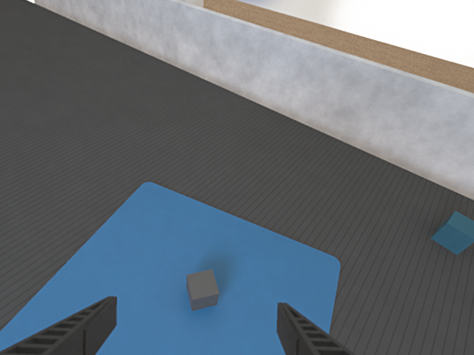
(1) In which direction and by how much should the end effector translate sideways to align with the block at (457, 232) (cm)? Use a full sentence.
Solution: The lateral move that lines the hand up with the block at (457, 232) is 32.8 cm to the right.
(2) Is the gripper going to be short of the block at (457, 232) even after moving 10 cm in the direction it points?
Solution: yes
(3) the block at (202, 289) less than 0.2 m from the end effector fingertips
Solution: yes
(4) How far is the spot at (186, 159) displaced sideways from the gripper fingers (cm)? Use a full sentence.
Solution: The side offset from the fingertips to the spot at (186, 159) works out to 4.3 cm to the left.
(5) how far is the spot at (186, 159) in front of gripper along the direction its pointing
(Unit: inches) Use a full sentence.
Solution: The approach-axis offset between the TCP and the spot at (186, 159) is 13.3 in.
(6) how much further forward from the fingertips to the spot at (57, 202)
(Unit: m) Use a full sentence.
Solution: The gripper's remaining advance to be level with the spot at (57, 202) is 0.244 m.
